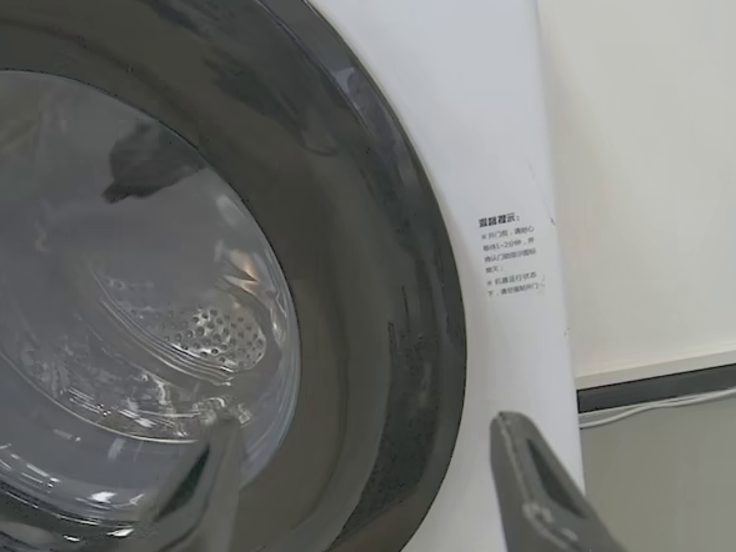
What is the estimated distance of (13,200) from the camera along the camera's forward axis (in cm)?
35.7

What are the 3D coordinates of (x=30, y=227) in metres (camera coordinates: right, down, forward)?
(-0.203, -0.029, 0.365)

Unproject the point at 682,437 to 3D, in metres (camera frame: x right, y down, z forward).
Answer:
(0.392, 0.202, 0.746)

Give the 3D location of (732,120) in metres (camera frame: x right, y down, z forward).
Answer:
(0.400, -0.170, 0.683)

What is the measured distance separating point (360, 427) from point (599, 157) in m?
0.524

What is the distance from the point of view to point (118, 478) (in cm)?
39.1

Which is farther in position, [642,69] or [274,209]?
[642,69]

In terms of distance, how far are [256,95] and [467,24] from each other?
97 mm

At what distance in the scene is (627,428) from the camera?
0.781m

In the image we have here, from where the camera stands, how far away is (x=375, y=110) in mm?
266

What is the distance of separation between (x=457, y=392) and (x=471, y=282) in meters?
0.057

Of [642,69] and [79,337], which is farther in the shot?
[642,69]

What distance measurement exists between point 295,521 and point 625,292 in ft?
1.920

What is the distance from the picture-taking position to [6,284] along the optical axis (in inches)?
14.92

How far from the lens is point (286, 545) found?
13.75 inches

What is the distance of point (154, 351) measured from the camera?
38.9cm

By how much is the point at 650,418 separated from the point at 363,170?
0.676 metres

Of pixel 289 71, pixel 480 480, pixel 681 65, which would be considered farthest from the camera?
pixel 681 65

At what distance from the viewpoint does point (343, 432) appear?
319mm

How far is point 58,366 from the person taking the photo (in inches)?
15.51

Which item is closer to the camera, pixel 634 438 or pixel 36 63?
pixel 36 63

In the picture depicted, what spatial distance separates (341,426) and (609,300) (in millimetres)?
571

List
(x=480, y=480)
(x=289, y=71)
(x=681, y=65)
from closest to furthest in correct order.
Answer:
(x=289, y=71) → (x=480, y=480) → (x=681, y=65)
